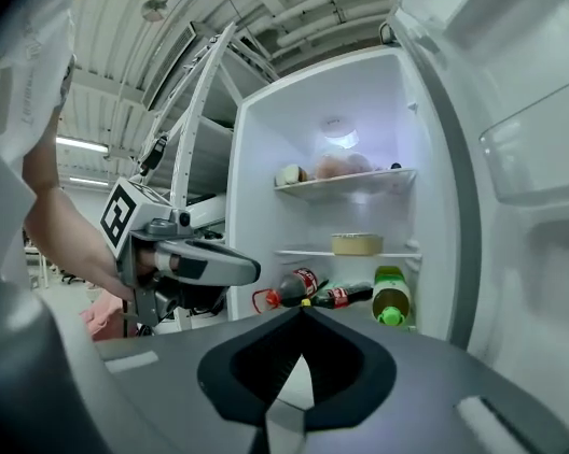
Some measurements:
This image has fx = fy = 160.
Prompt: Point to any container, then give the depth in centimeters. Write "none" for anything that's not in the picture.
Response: x=358, y=244, 32.9 cm

